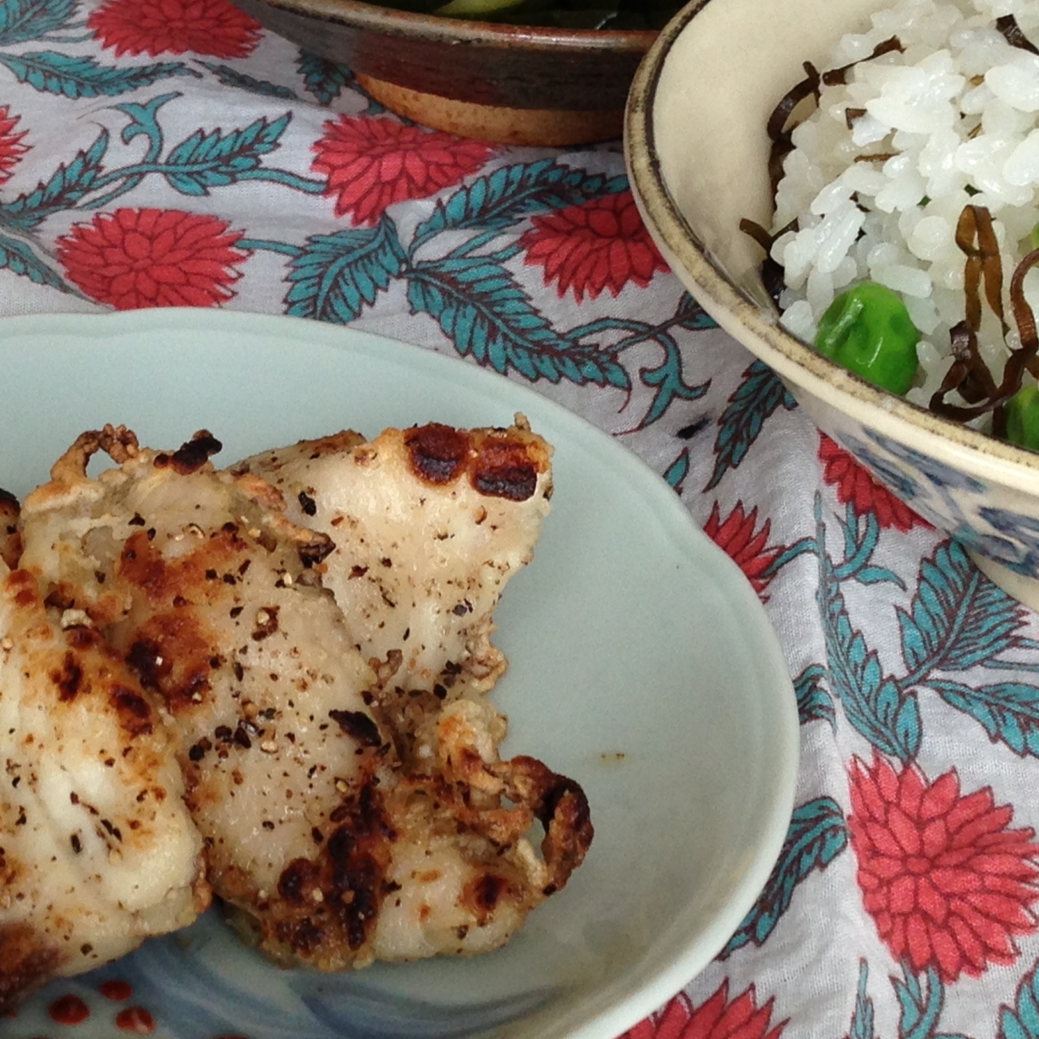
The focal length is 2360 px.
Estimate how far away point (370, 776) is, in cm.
33.0
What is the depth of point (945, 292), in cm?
39.1
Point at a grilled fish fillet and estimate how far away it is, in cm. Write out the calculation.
Pixel: (285, 716)
Edge pixels: (72, 447), (478, 949)
Apparent size = sqrt((478 - 72)**2 + (949 - 447)**2) = 646 px
True size ~ 9.0 cm
Depth = focal length * true size / apparent size = 2360 * 9.0 / 646 = 32.9 cm
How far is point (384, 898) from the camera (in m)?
0.326
